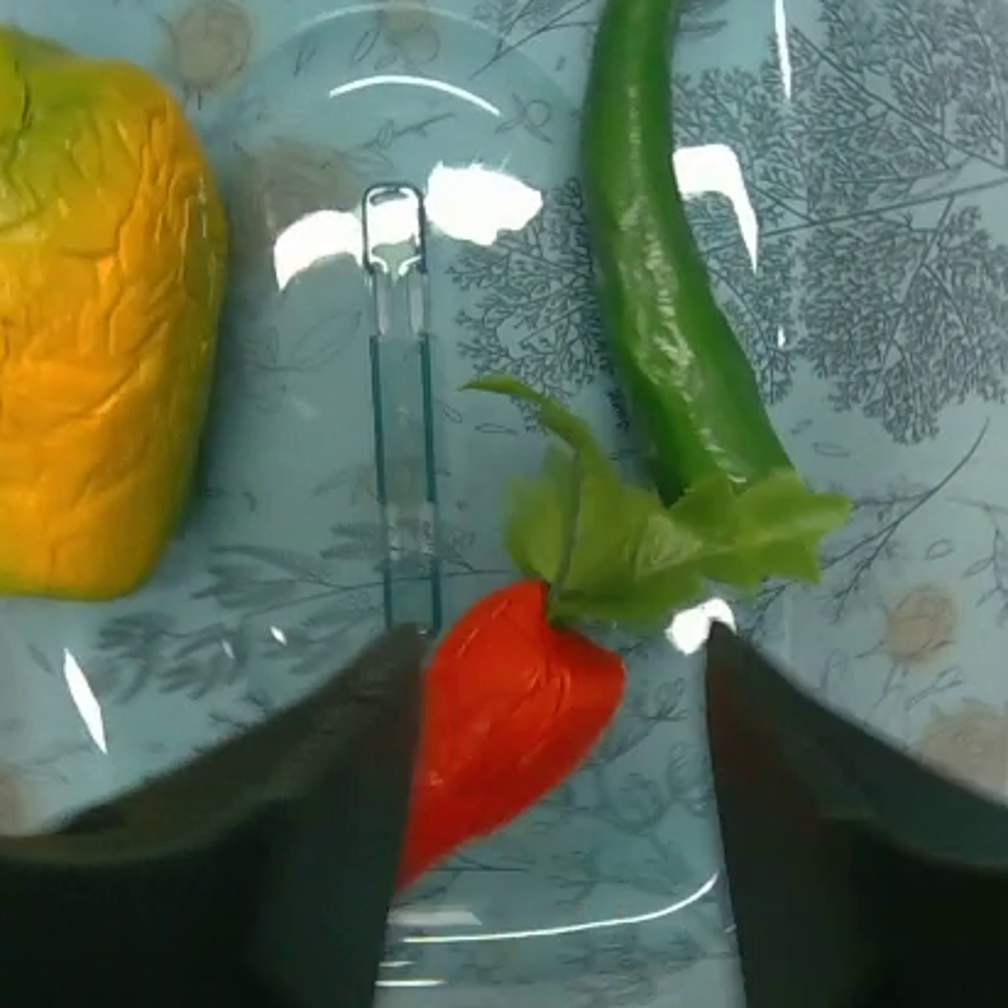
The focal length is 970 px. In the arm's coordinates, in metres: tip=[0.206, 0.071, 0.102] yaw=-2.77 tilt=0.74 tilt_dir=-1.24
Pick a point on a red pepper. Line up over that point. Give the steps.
Red pepper: at (524, 693)
Spot straight below the gripper: (558, 596)
Error right in the image ≈ -0.007 m
Error up in the image ≈ -0.017 m
Image right, in the arm's axes = (cos(yaw), sin(yaw)) = (cos(-2.77), sin(-2.77)) = (-0.932, -0.363)
Image up, in the arm's axes = (-sin(yaw), cos(yaw)) = (0.363, -0.932)
Move = error right · image right + error up · image up = -0.007 · (-0.932, -0.363) + (-0.017) · (0.363, -0.932) = (0.000, 0.018) m
New position = tip + move = (0.206, 0.071) + (0.000, 0.018) = (0.206, 0.089) m
Distance to move = √(0.000² + 0.018²) = 0.018 m
Already lined up (within 0.02 m)? 0.018 < 0.02, so yes
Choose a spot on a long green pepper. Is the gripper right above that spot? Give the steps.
Long green pepper: at (681, 363)
Spot straight below the gripper: (558, 596)
Error right in the image ≈ 0.026 m
Error up in the image ≈ 0.045 m
Image right, in the arm's axes = (cos(yaw), sin(yaw)) = (cos(-2.77), sin(-2.77)) = (-0.932, -0.363)
Image up, in the arm's axes = (-sin(yaw), cos(yaw)) = (0.363, -0.932)
Move = error right · image right + error up · image up = 0.026 · (-0.932, -0.363) + 0.045 · (0.363, -0.932) = (-0.008, -0.051) m
New position = tip + move = (0.206, 0.071) + (-0.008, -0.051) = (0.198, 0.020) m
Distance to move = √((-0.008)² + (-0.051)²) = 0.052 m
Lined up (within 0.02 m)? 0.052 ≥ 0.02, so no
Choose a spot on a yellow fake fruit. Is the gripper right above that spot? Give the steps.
Yellow fake fruit: at (35, 223)
Spot straight below the gripper: (558, 596)
Error right in the image ≈ -0.088 m
Error up in the image ≈ 0.068 m
Image right, in the arm's axes = (cos(yaw), sin(yaw)) = (cos(-2.77), sin(-2.77)) = (-0.932, -0.363)
Image up, in the arm's axes = (-sin(yaw), cos(yaw)) = (0.363, -0.932)
Move = error right · image right + error up · image up = -0.088 · (-0.932, -0.363) + 0.068 · (0.363, -0.932) = (0.107, -0.031) m
New position = tip + move = (0.206, 0.071) + (0.107, -0.031) = (0.313, 0.040) m
Distance to move = √(0.107² + (-0.031)²) = 0.111 m
Lined up (within 0.02 m)? 0.111 ≥ 0.02, so no
